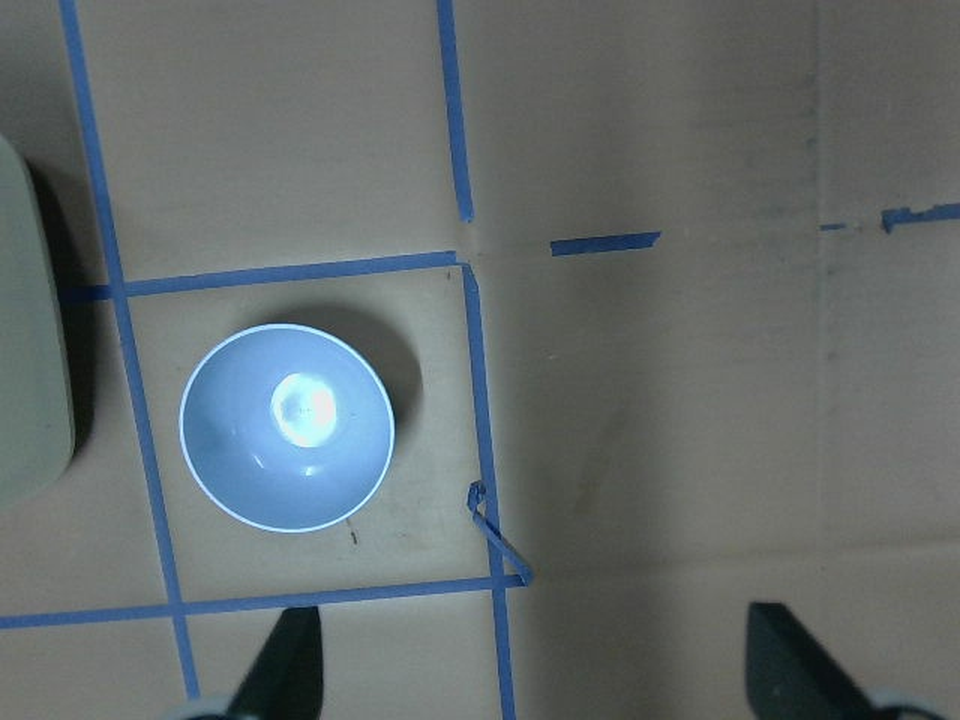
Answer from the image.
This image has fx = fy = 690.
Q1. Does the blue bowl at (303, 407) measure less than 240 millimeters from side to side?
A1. Yep.

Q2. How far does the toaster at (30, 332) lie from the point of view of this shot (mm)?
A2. 454 millimeters.

